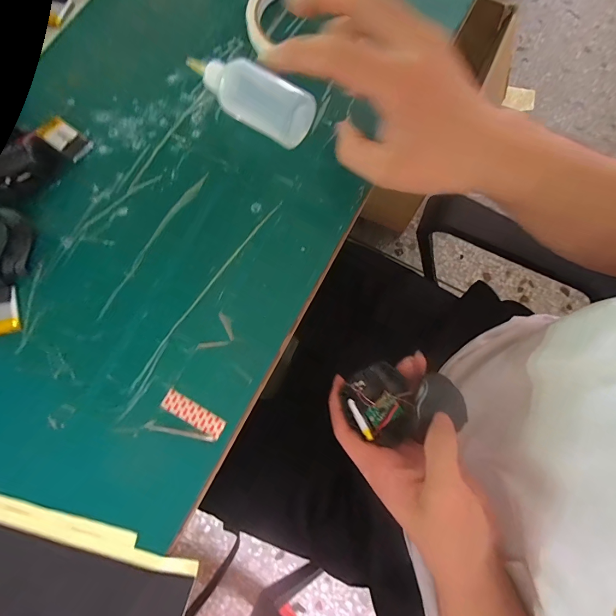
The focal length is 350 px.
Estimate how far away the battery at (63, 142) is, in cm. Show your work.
Edges: (44, 123), (86, 154)
Actual size ≈ 4.0 cm
Apparent size = sqrt((86 - 44)^2 + (154 - 123)^2) = 52 px
Depth = focal length * actual size / apparent size = 350 * 4.0 / 52 = 26.9 cm
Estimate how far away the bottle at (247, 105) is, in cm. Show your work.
Edges: (188, 58), (310, 128)
Actual size ≈ 10.9 cm
Apparent size = sqrt((310 - 188)^2 + (128 - 58)^2) = 141 px
Depth = focal length * actual size / apparent size = 350 * 10.9 / 141 = 27.1 cm
